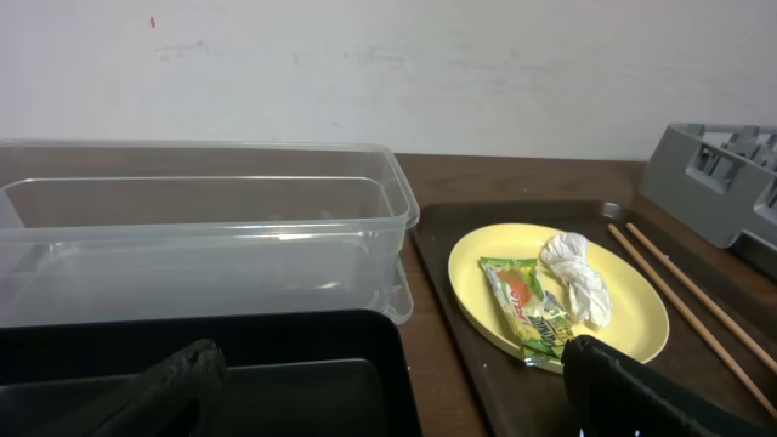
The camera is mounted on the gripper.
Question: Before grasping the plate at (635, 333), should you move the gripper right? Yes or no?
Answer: yes

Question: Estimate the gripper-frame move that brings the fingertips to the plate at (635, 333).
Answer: right 201mm, down 153mm, forward 177mm

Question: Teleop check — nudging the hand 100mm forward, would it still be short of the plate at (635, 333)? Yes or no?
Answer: yes

